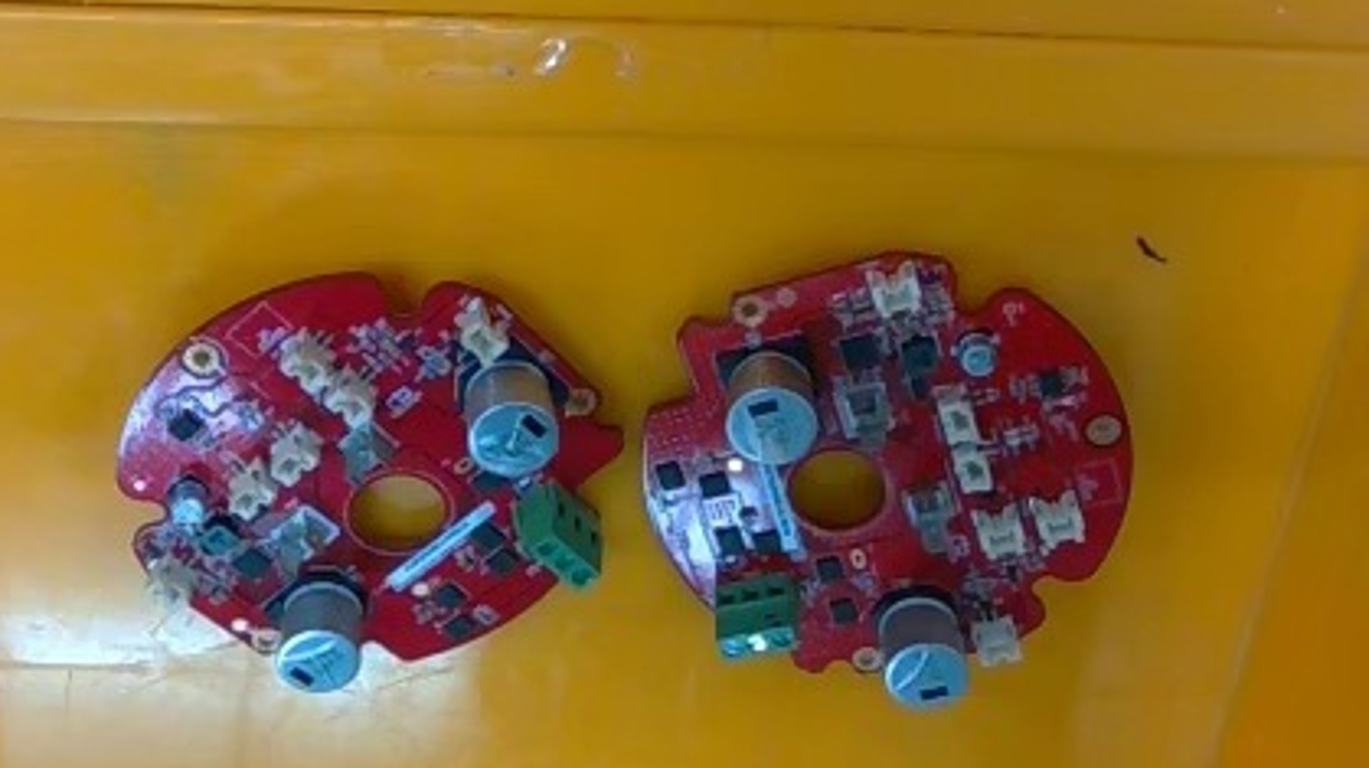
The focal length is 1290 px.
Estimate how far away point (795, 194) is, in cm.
23.4
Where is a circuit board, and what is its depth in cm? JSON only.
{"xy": [1007, 446], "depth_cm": 23.8}
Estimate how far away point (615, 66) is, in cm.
16.0
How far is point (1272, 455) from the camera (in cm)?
25.7
